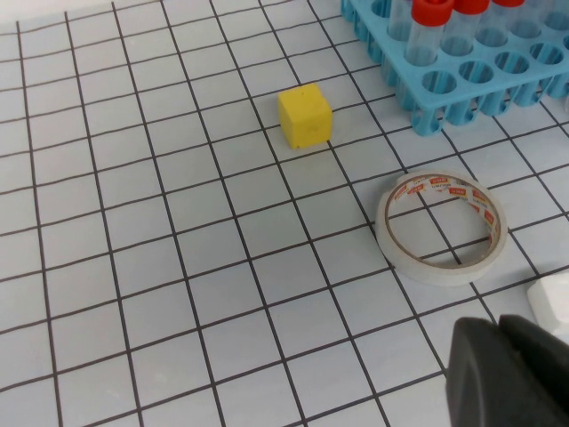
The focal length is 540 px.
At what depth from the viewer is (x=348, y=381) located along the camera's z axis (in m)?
0.35

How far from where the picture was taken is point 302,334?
373 millimetres

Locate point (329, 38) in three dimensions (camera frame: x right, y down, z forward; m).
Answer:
(0.044, -0.184, 0.554)

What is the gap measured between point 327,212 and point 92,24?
34.2 cm

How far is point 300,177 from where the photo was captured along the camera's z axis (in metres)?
0.45

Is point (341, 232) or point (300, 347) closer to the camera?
point (300, 347)

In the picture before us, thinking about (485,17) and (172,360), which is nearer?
(172,360)

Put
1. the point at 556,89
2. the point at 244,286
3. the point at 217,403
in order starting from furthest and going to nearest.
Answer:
1. the point at 556,89
2. the point at 244,286
3. the point at 217,403

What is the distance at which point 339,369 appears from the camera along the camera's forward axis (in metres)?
0.36

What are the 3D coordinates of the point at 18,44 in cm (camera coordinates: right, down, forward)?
(-27.4, -17.9, 55.8)

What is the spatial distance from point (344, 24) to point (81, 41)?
27.1 cm

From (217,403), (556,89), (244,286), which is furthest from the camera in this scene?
(556,89)

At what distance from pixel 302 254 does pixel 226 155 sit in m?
0.12

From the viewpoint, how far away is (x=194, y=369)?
1.184ft

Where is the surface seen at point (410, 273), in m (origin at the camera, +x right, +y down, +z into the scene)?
(0.089, 0.040, 0.391)

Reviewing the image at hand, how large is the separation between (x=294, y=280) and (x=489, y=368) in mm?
309

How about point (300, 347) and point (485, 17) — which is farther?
point (485, 17)

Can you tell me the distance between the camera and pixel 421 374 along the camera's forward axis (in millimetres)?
356

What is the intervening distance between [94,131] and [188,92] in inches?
3.68

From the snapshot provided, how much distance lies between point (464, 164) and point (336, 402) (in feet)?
0.75

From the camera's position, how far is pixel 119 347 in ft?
1.22

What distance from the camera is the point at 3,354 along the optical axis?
0.37 m

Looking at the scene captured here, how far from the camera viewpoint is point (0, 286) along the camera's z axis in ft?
1.31
